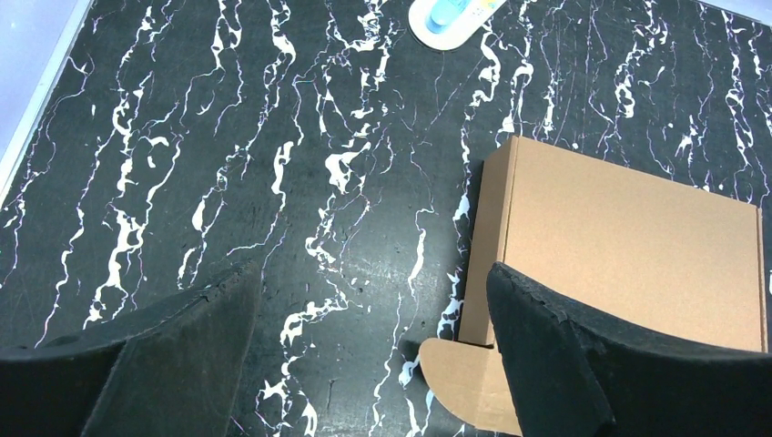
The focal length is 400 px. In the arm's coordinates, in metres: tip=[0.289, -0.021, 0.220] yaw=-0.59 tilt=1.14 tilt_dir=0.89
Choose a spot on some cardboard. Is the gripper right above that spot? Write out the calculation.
Cardboard: pixel (631, 240)
Going straight down, the gripper lands at: (330, 300)
Error right in the image ≈ 0.254 m
Error up in the image ≈ 0.048 m
Image right, in the arm's axes = (cos(yaw), sin(yaw)) = (cos(-0.59), sin(-0.59)) = (0.831, -0.556)
Image up, in the arm's axes = (-sin(yaw), cos(yaw)) = (0.556, 0.831)
Move = error right * image right + error up * image up = 0.254 * (0.831, -0.556) + 0.048 * (0.556, 0.831) = (0.238, -0.101) m
Goal = tip + move = (0.289, -0.021) + (0.238, -0.101) = (0.527, -0.122) m
Length of the move = sqrt(0.238^2 + (-0.101)^2) = 0.259 m
Lined up (within 0.02 m)? 0.259 >= 0.02, so no
